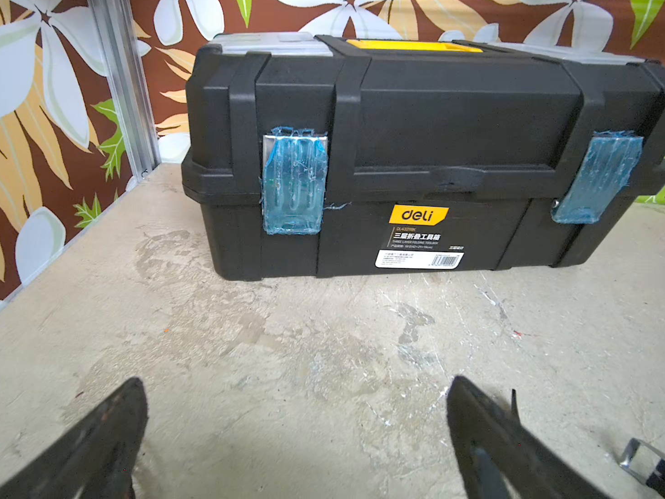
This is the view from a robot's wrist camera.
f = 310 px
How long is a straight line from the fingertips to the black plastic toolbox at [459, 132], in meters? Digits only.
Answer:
0.210
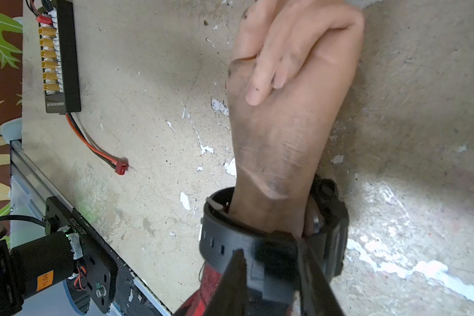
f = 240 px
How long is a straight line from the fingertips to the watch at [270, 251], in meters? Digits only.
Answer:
0.008
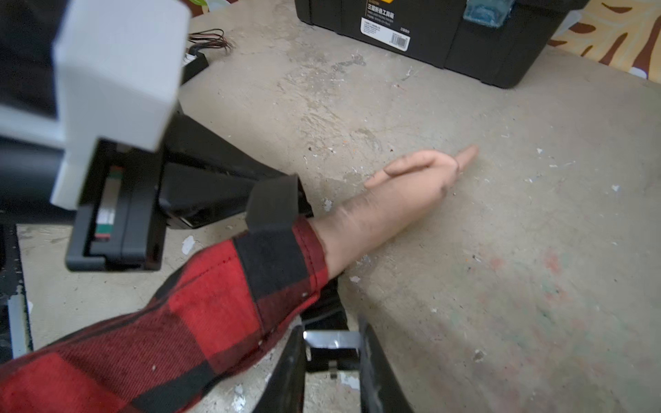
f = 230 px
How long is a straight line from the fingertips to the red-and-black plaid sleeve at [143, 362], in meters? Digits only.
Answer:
0.083
